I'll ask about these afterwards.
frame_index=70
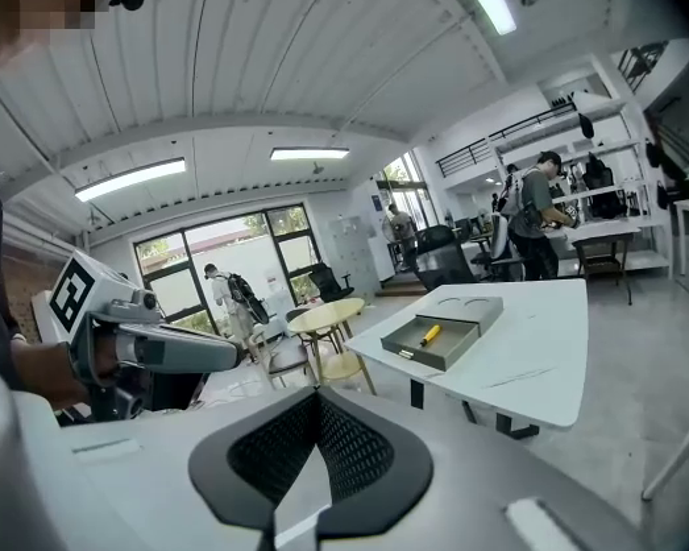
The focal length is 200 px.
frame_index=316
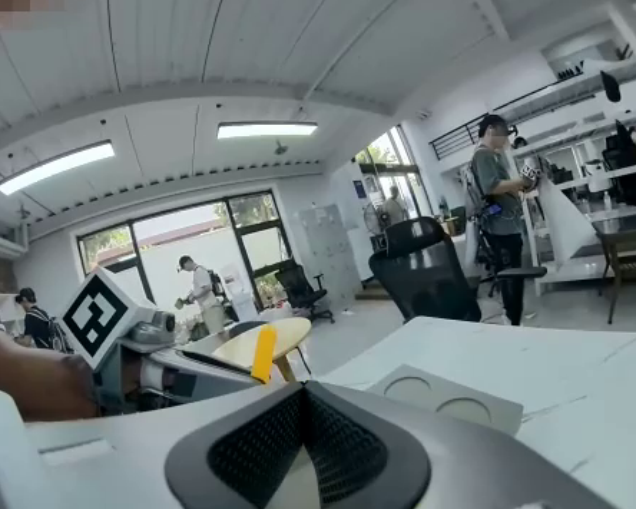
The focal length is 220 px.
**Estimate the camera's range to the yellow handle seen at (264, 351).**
0.6 feet, roughly.

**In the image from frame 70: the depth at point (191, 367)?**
That's 0.4 feet.

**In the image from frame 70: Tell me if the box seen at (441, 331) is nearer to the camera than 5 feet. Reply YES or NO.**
YES

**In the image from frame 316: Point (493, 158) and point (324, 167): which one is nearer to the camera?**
Point (493, 158) is closer.

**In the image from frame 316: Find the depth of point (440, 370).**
Looks like 1.3 feet.

